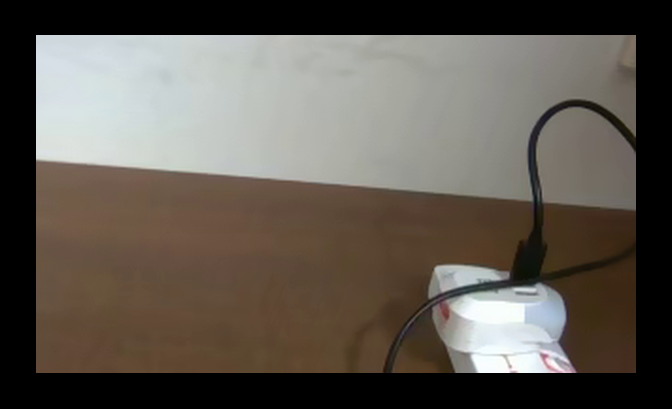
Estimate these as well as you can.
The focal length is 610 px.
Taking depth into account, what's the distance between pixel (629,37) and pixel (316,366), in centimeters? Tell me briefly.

Estimated: 43.0 cm.

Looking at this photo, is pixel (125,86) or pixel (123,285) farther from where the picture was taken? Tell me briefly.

I'd go with pixel (125,86).

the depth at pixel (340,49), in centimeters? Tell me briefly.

Pixel (340,49) sits about 58.3 cm away.

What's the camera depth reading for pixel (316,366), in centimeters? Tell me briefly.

Its depth is about 37.5 cm.

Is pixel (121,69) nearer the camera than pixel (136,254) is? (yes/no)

no

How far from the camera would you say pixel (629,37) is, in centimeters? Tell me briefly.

I'd estimate 60.4 cm.

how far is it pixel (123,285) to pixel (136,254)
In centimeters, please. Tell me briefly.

That's roughly 4.4 cm.

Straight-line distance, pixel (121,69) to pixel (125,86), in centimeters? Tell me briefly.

Around 1.6 cm, point to point.

